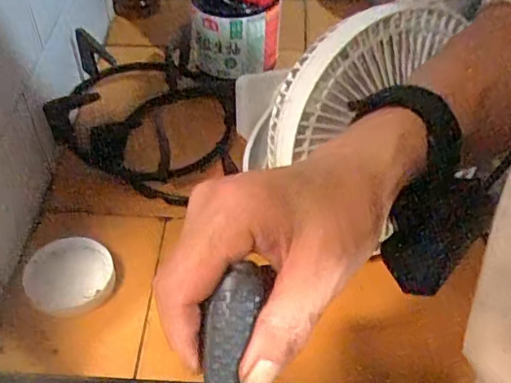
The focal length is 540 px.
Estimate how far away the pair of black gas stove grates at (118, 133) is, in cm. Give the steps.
Opposite edges: (44, 103), (237, 170)
Actual span ≈ 21.7 cm
Span in the image = √((237 − 44)² + (170 − 103)²) = 204 px
Depth = focal length × actual span ÷ span in the image = 540 × 21.7 ÷ 204 = 57.4 cm
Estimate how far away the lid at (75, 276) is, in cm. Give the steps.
Opposite edges: (22, 276), (116, 276)
Actual span ≈ 8.5 cm
Span in the image = 116 − 22 = 94 px
Depth = focal length × actual span ÷ span in the image = 540 × 8.5 ÷ 94 = 48.8 cm
